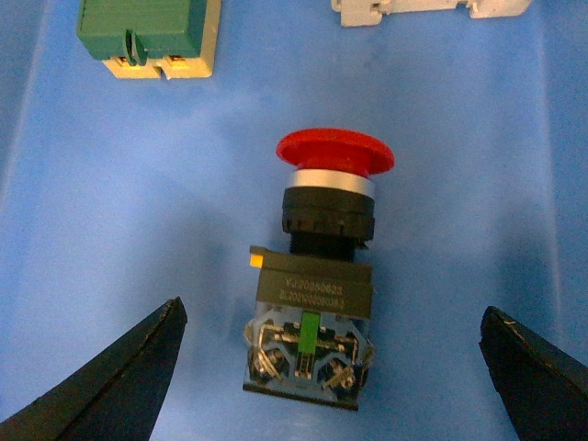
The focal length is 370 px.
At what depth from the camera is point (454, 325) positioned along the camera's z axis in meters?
0.125

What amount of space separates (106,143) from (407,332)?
142 millimetres

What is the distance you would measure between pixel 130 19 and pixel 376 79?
0.307 feet

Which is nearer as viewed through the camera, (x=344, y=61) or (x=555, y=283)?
(x=555, y=283)

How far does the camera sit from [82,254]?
147mm

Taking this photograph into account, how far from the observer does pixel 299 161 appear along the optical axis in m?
0.113

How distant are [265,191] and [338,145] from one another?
45 millimetres

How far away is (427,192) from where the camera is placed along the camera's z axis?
0.444 ft

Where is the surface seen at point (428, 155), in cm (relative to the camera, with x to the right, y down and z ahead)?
(5.1, -2.7, 13.8)

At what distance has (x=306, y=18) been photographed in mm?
155

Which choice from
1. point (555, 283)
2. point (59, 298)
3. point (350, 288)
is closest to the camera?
point (350, 288)

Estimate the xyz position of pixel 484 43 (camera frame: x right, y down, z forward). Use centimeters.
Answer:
(7.6, -7.2, 14.4)

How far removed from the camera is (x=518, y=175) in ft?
0.435

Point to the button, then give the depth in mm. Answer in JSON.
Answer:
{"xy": [317, 277], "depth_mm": 103}

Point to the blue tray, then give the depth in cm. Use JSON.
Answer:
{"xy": [102, 211], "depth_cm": 14.9}

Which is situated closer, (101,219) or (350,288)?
(350,288)

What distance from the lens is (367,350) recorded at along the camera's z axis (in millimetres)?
100

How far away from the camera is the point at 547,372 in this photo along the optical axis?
0.251 ft

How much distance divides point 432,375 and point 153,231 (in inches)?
4.52
